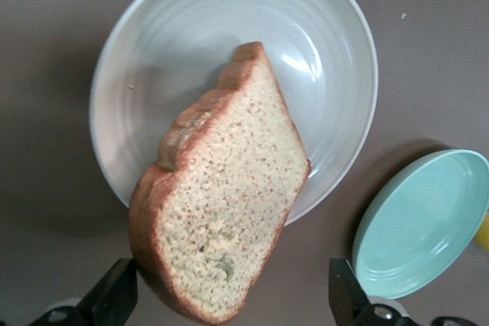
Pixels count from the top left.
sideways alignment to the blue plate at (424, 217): Right by 22.0 cm
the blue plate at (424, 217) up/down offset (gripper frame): Down by 5.3 cm
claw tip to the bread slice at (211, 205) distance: 3.7 cm
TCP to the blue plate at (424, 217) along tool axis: 23.3 cm
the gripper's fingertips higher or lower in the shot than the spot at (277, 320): Higher
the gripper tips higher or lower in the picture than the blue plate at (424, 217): Lower
